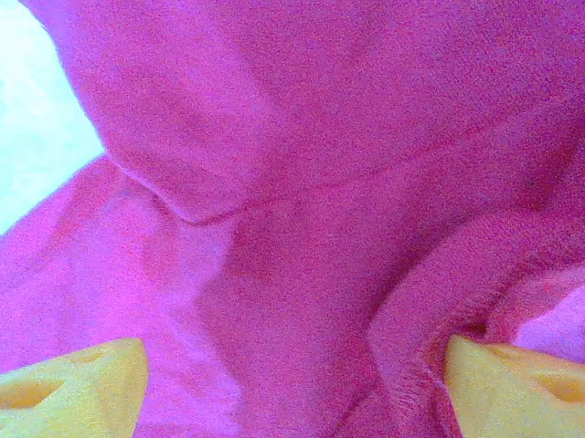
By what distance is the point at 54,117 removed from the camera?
13.1 centimetres

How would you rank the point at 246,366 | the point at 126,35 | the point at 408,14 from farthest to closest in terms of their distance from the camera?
1. the point at 246,366
2. the point at 126,35
3. the point at 408,14

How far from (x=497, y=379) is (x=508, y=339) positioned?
0.056 ft

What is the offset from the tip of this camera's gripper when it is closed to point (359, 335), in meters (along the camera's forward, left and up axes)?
(0.020, -0.021, -0.001)

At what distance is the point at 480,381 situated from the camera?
0.076 m

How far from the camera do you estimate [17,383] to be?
70 mm

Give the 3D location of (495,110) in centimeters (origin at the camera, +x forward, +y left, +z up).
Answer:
(8.2, -4.8, 2.5)

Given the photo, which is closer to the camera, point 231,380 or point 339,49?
point 339,49

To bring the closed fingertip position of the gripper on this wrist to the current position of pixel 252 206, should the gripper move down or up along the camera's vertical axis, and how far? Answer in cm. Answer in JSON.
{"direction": "up", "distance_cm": 3.9}

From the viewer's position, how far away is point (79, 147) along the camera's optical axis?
13.1 cm

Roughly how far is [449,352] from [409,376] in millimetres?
12

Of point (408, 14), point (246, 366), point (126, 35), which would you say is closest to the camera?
point (408, 14)

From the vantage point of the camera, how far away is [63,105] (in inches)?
5.04

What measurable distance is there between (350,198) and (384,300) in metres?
0.032

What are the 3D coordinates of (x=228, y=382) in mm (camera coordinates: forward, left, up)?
(136, 23, -62)

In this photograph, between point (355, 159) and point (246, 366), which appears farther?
point (246, 366)

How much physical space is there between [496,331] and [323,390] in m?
0.061

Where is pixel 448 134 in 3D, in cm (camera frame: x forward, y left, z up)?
(8.8, -3.9, 2.1)

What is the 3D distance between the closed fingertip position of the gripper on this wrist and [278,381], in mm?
42

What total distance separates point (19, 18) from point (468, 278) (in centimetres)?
16.4

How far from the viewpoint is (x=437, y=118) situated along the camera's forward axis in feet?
0.286

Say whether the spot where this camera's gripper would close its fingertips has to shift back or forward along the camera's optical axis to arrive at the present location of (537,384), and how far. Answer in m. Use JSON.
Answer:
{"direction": "back", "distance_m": 0.028}

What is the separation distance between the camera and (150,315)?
0.467 ft

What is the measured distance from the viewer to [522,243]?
8.1cm

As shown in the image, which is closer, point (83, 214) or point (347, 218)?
point (347, 218)

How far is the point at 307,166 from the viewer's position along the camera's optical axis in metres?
0.102
